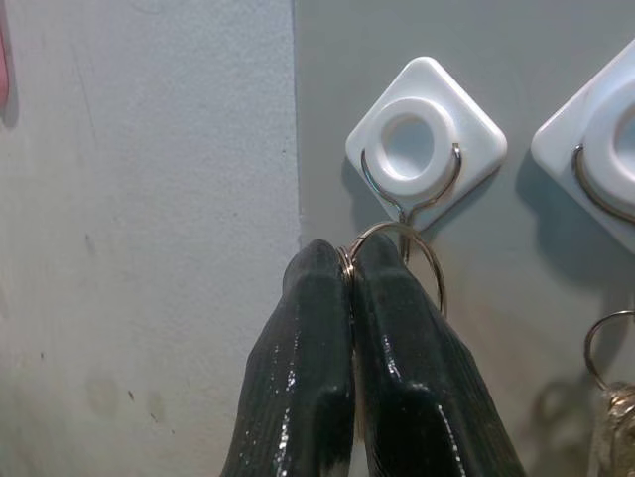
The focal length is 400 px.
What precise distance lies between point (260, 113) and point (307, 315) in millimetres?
129

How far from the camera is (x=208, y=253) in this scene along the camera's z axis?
219 mm

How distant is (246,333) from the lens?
20.5cm

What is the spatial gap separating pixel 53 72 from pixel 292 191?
0.967ft

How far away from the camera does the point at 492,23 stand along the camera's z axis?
102mm

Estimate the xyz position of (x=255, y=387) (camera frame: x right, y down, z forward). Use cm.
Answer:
(-0.9, 2.3, 6.1)

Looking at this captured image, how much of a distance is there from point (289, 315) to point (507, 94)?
8.1 centimetres

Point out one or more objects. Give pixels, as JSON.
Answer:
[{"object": "metal key ring", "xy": [433, 260]}]

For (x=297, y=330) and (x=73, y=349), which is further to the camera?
(x=73, y=349)

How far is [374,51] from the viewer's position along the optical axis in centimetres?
12.8

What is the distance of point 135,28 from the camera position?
0.24 meters

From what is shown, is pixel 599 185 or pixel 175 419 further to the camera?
pixel 175 419

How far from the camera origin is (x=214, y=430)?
242 mm

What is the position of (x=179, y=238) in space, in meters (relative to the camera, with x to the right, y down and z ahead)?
(-0.081, 0.001, 0.238)

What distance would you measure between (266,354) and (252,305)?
0.14 m

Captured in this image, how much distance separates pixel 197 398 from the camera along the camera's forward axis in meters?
0.25

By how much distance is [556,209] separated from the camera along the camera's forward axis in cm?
10.0

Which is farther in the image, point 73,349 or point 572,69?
point 73,349
